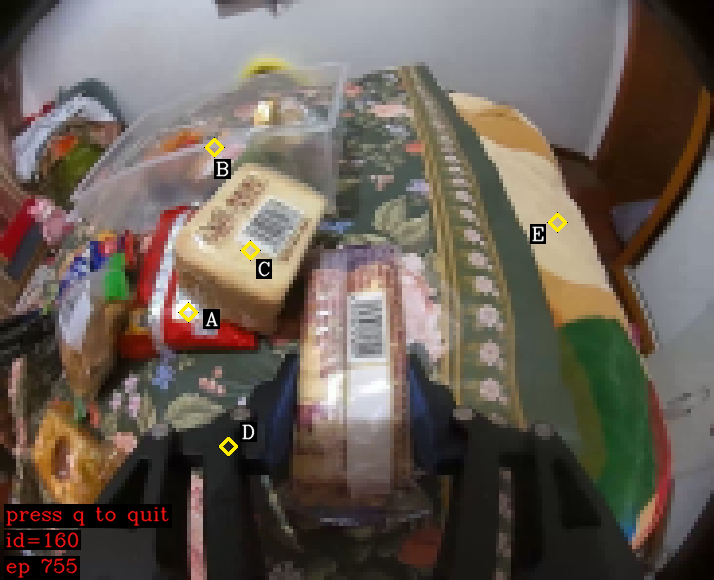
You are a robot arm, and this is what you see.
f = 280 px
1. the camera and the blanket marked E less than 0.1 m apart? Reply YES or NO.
NO.
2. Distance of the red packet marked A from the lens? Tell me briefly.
About 0.123 m from the camera.
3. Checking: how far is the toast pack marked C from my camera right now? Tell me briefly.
Roughly 0.109 m from the viewpoint.
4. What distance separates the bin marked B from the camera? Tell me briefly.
I'd estimate 0.131 m.
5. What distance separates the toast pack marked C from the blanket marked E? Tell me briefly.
The distance is about 0.220 m.
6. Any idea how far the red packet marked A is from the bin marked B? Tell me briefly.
It's about 0.096 m.
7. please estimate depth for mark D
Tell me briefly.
Estimated at 0.061 m.
